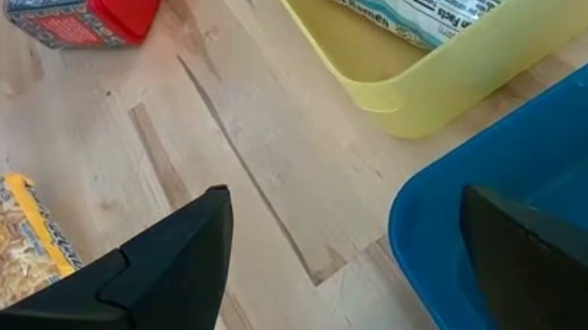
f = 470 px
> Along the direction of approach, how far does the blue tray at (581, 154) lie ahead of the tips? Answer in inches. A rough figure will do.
about 3 inches
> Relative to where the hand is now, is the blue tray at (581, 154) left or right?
right
